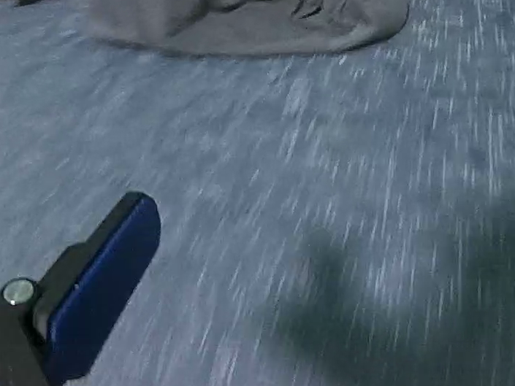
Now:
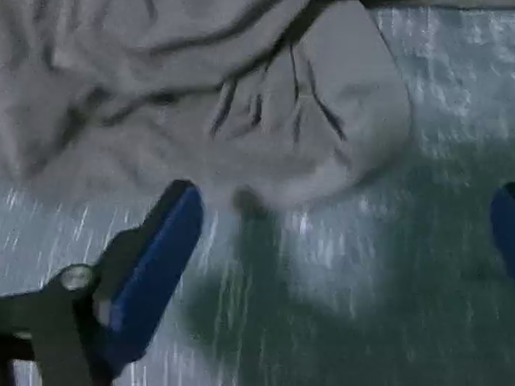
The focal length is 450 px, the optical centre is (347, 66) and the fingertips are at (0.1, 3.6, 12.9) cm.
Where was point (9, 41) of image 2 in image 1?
out of view
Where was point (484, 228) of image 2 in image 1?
[446, 69]
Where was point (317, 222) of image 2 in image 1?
[351, 59]
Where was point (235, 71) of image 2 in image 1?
out of view
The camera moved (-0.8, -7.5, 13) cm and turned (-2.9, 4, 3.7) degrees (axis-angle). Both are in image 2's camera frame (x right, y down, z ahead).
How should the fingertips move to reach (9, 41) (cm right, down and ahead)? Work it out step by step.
Match in image 1: out of view, so can't triangulate
Depth ≈ 17.1 cm
Right of the camera ≈ -16.2 cm
Down from the camera ≈ -1.2 cm
From the fingertips = (right, down, depth) - fingertips = (-16.2, -1.2, 17.1) - (0.1, 3.6, 12.9) = (-16.3, -4.8, 4.2) cm
Between the fingers? no
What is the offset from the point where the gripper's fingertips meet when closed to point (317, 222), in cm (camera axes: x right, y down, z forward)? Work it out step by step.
Match in image 1: (351, 59)
Lens distortion: small
With the camera's turn undone = (351, 59) rotated by (2.9, -4, -3.7) degrees = (318, 37)
Shift in y = 37 - 222 = -185 px
Pixels from centre = 37 - 66 = -29 px
Depth = (focal length × move down - pixels from centre × move ahead) / shift = (450 × (-7.5) - (-29) × 13) / (-185) = (-3375 - (-377)) / (-185) = -2998 / (-185) = 16.2 cm
Right of the camera ≈ -1.1 cm
Down from the camera ≈ 5.9 cm
From the fingertips = (right, down, depth) - fingertips = (-1.1, 5.9, 16.2) - (0.1, 3.6, 12.9) = (-1.2, 2.3, 3.3) cm
Between the fingers? no
